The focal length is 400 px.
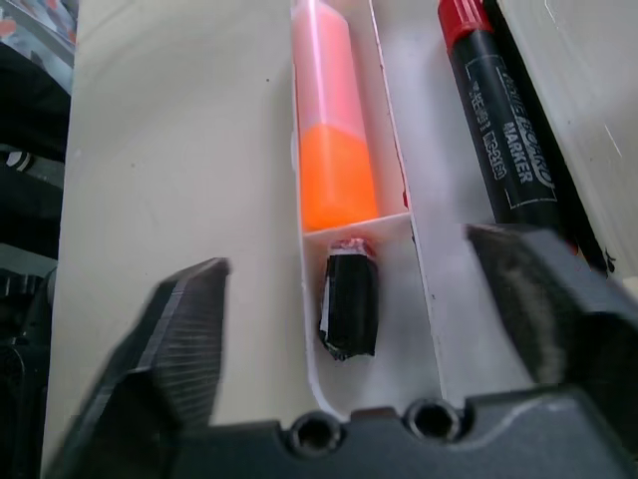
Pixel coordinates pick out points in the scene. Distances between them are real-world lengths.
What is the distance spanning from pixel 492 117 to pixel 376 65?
63 millimetres

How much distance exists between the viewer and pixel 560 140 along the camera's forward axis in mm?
128

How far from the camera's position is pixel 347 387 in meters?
0.120

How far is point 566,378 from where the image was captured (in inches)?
2.68

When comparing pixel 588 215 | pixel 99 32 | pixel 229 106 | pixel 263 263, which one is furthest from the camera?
pixel 99 32

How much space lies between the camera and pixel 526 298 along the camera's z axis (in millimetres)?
77

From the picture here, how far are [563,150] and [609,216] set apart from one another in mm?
28

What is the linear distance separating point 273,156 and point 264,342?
0.079 metres

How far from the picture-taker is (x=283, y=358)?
12.9cm

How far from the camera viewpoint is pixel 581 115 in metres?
0.123

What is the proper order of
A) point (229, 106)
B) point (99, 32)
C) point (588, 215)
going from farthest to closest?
point (99, 32), point (229, 106), point (588, 215)

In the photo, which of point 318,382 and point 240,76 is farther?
point 240,76

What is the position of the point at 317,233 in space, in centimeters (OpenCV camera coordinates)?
(0.1, -0.2, 12.9)

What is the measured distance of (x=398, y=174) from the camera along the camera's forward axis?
0.145m

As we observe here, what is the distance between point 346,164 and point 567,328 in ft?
0.279

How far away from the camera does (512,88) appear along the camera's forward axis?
0.421 feet

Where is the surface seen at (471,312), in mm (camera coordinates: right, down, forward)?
(48, 22, 119)

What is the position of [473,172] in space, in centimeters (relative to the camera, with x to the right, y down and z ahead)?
(5.6, -2.4, 13.8)

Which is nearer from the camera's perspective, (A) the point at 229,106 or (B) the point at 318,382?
(B) the point at 318,382

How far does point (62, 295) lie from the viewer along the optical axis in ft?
0.594

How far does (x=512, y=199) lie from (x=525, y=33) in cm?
7.3

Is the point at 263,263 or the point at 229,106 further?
the point at 229,106

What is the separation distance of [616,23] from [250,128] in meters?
0.136
